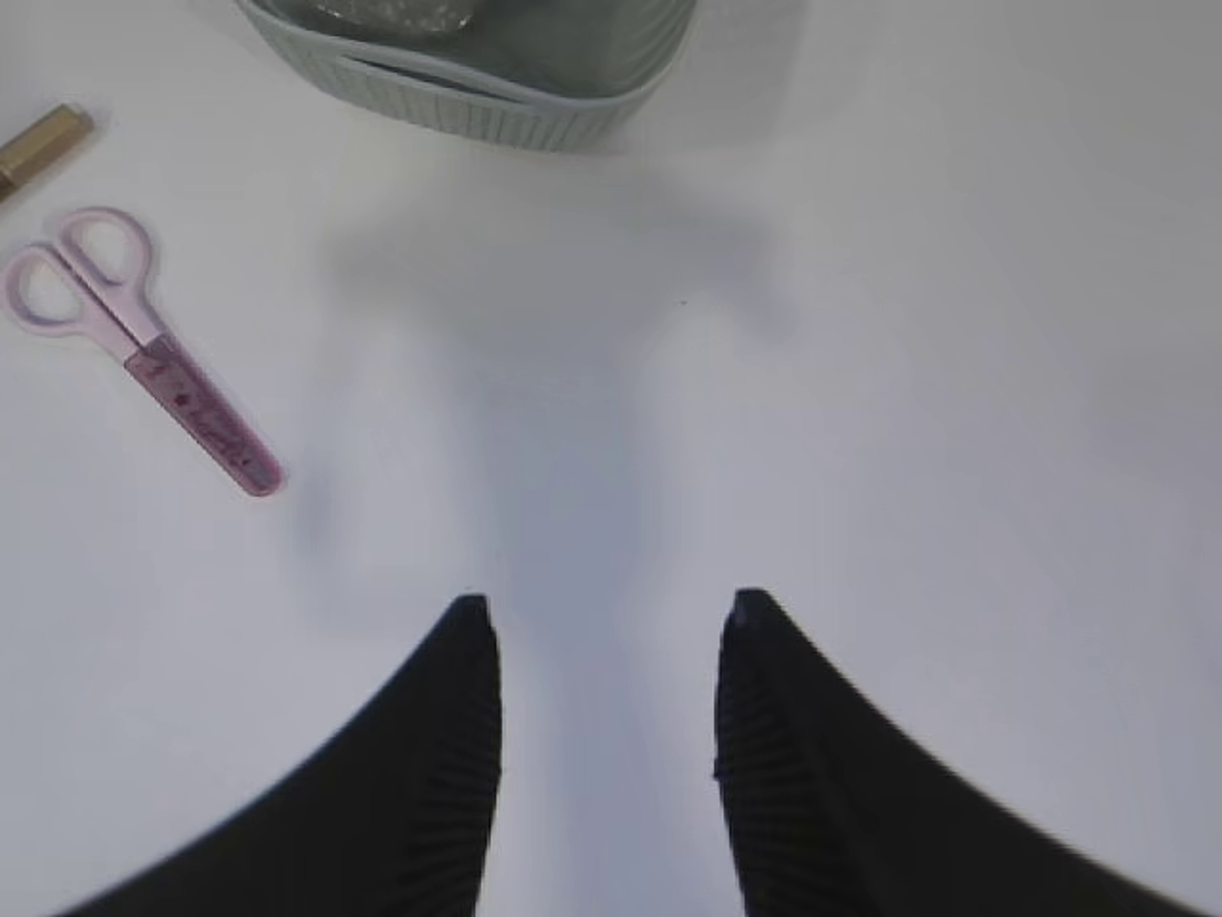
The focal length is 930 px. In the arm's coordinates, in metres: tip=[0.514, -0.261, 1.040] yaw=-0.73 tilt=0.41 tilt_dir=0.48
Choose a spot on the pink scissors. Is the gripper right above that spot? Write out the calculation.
Pink scissors: pixel (117, 316)
Going straight down, the gripper lands at: (497, 459)
Offset right in the image ≈ -0.137 m
Offset up in the image ≈ 0.056 m
Image right, in the arm's axes = (cos(yaw), sin(yaw)) = (cos(-0.73), sin(-0.73)) = (0.745, -0.667)
Image up, in the arm's axes = (-sin(yaw), cos(yaw)) = (0.667, 0.745)
Move = offset right * image right + offset up * image up = -0.137 * (0.745, -0.667) + 0.056 * (0.667, 0.745) = (-0.065, 0.133) m
Target = tip + move = (0.514, -0.261) + (-0.065, 0.133) = (0.449, -0.128) m
Length of the move = sqrt((-0.065)^2 + 0.133^2) = 0.148 m
Lined up (within 0.02 m)? 0.148 >= 0.02, so no
